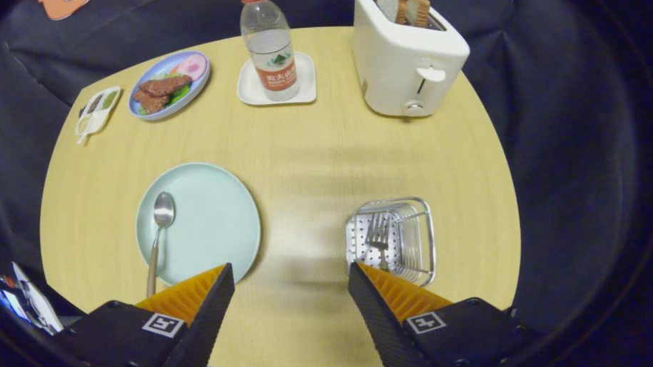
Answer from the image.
Is there a fork in this image?

yes

From this vantage point, how far off is the spot at (x=221, y=214)? No need to be exact.

The spot at (x=221, y=214) is at a depth of 30 cm.

Point to a white toaster.

(x=407, y=61)

Tell me how far into the scene the spot at (x=419, y=179) sits, measured from the camera. No need to be exact.

The spot at (x=419, y=179) lies at roughly 33 cm from the camera.

Give the pixel coordinates of a small white square coaster.

(x=257, y=92)

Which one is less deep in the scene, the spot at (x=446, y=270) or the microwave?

No microwave in view, so I can't say.

At which pixel can you see a round wooden table, and how far away, in cm?

(x=300, y=158), 34 cm

